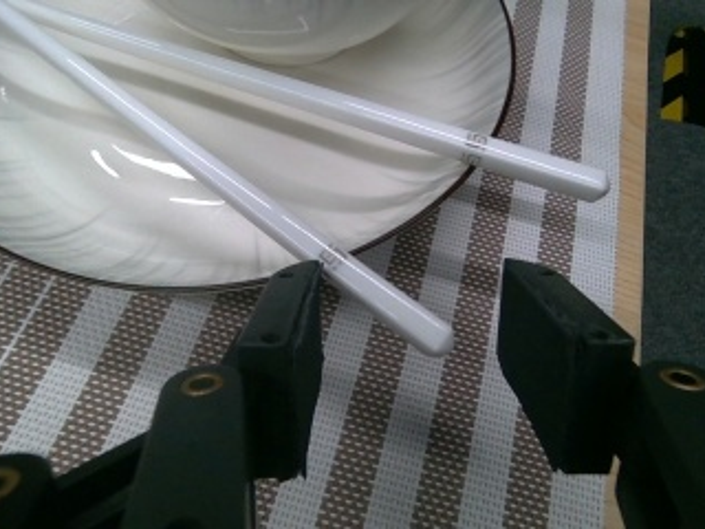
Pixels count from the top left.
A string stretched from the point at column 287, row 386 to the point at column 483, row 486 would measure 8.0 centimetres.
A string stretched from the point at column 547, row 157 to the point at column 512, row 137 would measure 5.6 centimetres.
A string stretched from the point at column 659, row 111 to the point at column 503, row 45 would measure 114.3 centimetres.
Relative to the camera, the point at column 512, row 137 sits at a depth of 17.3 centimetres.
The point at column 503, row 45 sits 14.9 centimetres from the camera.
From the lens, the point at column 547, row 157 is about 12.1 centimetres away.
